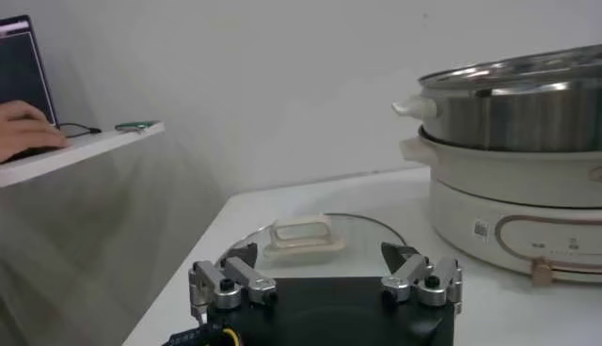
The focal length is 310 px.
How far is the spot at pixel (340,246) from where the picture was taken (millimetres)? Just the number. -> 416
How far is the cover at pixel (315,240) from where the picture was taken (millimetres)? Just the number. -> 429
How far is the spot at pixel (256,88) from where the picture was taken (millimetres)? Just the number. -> 702
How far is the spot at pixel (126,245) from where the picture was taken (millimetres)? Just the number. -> 854
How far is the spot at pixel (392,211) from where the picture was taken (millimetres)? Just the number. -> 548
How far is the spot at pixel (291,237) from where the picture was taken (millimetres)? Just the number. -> 448
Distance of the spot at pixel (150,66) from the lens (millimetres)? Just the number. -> 701
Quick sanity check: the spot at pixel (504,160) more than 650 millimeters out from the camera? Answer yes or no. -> No.
